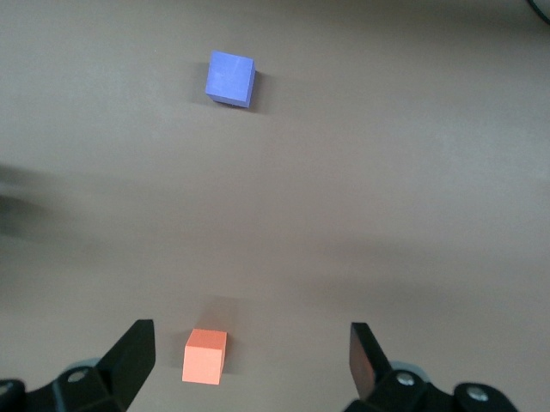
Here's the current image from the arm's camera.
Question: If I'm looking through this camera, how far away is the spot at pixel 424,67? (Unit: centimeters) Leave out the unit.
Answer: 53.0

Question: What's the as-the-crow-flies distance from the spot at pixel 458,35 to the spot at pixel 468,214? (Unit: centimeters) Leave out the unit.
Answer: 29.1

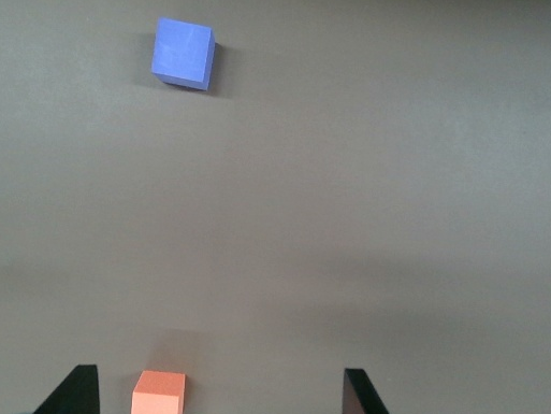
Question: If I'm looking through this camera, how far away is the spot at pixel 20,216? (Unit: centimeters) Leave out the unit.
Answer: 52.8

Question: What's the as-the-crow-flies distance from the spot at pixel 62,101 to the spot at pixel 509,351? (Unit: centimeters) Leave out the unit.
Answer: 69.9

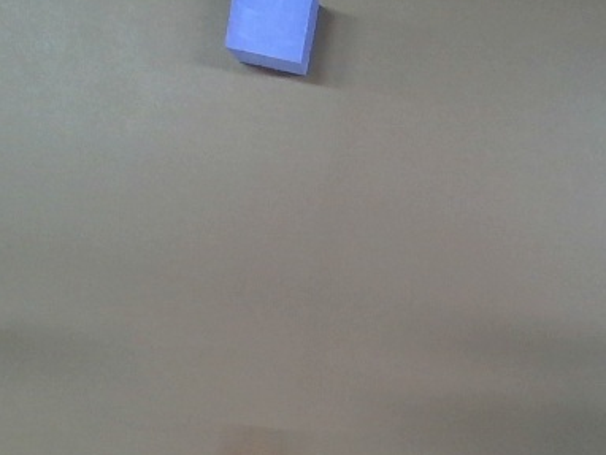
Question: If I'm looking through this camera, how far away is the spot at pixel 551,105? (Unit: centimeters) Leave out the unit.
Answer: 52.7

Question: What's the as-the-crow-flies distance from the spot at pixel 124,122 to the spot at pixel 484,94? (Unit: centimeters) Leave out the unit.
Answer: 31.3

